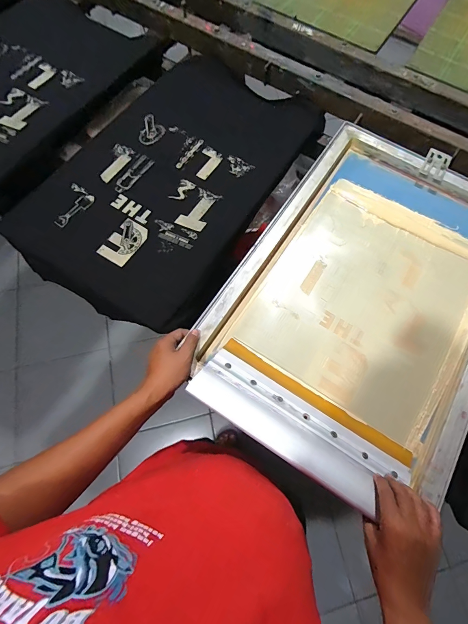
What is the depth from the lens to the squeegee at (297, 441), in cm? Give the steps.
Edges: (220, 348), (405, 483)
Real span parallel to the image plane ≈ 35.2 cm
Span in pixels = sqrt((405 - 220)^2 + (483 - 348)^2) = 229 px
Focal length ≈ 310 px
Distance = focal length * real span / span in pixels = 310 * 35.2 / 229 = 47.7 cm
